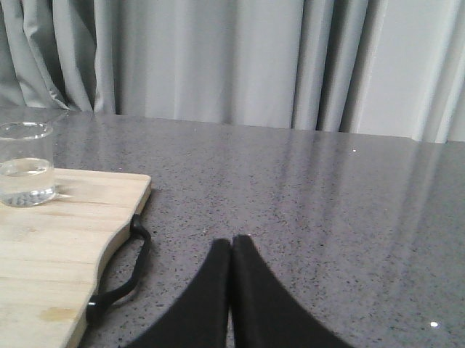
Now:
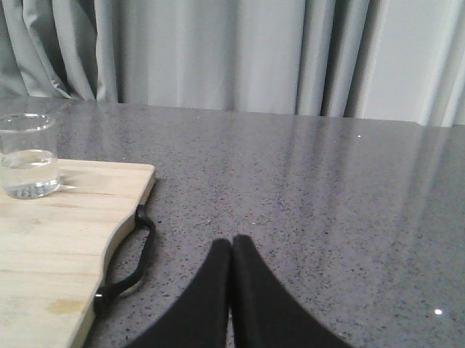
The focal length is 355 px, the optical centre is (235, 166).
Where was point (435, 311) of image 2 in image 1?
[431, 323]
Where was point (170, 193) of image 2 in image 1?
[166, 204]
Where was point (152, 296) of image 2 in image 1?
[146, 306]
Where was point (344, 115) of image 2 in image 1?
[340, 130]
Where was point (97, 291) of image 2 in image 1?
[90, 300]
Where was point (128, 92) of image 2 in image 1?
[125, 103]
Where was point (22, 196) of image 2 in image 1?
[17, 204]
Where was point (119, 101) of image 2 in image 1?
[117, 112]
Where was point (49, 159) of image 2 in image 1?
[46, 168]
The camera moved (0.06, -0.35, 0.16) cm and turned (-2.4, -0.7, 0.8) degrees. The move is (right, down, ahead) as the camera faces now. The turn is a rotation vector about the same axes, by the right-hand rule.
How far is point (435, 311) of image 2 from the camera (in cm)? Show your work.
Match in image 1: (431, 323)
Lens distortion: small
With the camera's turn undone = (431, 323) rotated by (2.4, 0.7, -0.8) degrees = (435, 304)
Shift in y = 304 - 311 = -7 px, too small to triangulate
Depth ≈ 24.2 cm
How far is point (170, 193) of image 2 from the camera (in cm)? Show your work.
Match in image 1: (166, 204)
Lens distortion: small
With the camera's turn undone = (166, 204) rotated by (2.4, 0.7, -0.8) degrees = (171, 190)
Shift in y = 190 - 193 = -3 px, too small to triangulate
Depth ≈ 36.4 cm
